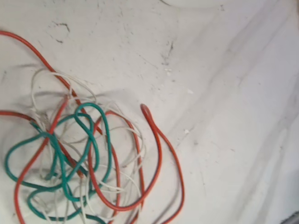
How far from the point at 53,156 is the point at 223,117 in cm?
23.9

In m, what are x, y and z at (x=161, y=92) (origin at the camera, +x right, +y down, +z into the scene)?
(0.009, -0.022, 0.355)

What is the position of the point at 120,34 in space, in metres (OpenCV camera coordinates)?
(-0.033, -0.078, 0.330)

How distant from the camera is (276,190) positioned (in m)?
0.460

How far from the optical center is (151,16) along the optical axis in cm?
36.5

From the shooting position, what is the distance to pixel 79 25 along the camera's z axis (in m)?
0.296

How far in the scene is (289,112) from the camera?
0.520 meters

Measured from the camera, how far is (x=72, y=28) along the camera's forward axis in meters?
0.290

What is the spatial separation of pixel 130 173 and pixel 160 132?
0.057m

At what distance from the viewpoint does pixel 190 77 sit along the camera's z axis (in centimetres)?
39.0

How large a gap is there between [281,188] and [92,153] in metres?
0.296

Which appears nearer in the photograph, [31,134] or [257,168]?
[31,134]

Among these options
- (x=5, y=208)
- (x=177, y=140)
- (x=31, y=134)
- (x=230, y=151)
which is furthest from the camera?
(x=230, y=151)

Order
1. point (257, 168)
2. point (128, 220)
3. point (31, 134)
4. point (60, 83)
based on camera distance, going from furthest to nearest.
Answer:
point (257, 168) → point (128, 220) → point (60, 83) → point (31, 134)

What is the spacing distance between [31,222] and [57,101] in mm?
98

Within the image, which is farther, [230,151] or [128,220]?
[230,151]

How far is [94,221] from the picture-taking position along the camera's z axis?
0.893ft

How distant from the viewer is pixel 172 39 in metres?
0.381

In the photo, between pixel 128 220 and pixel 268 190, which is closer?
pixel 128 220

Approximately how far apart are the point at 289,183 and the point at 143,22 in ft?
0.971

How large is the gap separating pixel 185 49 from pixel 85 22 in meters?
0.140

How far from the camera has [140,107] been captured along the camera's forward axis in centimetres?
33.0

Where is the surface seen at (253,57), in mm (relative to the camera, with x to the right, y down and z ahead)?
(141, -74, 486)
